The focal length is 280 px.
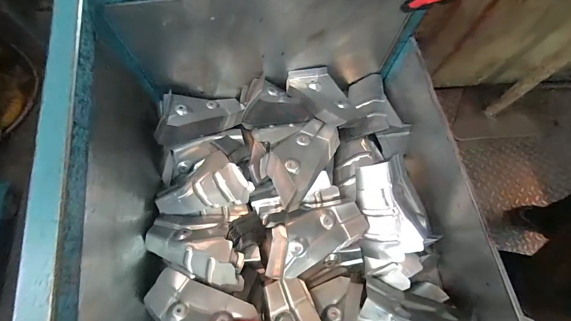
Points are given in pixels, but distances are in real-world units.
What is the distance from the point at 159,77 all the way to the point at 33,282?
478 mm

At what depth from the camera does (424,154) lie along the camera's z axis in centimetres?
72.6

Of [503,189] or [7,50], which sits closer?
[503,189]

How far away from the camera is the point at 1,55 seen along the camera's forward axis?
1568 mm

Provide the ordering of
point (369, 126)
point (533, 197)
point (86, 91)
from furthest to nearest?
point (533, 197) → point (369, 126) → point (86, 91)

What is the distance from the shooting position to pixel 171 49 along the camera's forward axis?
0.58 metres

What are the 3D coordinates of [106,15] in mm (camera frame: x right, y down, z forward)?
(-306, -247, 471)

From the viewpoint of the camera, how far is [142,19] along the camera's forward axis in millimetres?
492

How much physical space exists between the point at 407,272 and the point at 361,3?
53.6 cm

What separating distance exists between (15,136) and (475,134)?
2.34 meters

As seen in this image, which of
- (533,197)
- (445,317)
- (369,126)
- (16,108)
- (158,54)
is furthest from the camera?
(16,108)

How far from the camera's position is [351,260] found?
0.63 m

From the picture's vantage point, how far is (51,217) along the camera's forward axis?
298 mm

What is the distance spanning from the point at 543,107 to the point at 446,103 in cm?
36.3

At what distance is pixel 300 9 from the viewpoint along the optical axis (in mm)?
528

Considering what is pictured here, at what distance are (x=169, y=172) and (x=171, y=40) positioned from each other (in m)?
0.30

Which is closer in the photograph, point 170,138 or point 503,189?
point 170,138

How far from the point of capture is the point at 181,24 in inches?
20.50

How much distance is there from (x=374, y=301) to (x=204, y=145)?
1.669 ft

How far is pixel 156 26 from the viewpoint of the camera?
0.51 metres

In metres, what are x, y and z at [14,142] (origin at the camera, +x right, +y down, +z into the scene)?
(-1.550, -0.102, 1.564)

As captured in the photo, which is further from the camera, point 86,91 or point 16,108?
point 16,108

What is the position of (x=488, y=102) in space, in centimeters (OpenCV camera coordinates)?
(81.6, -23.5, 115.0)
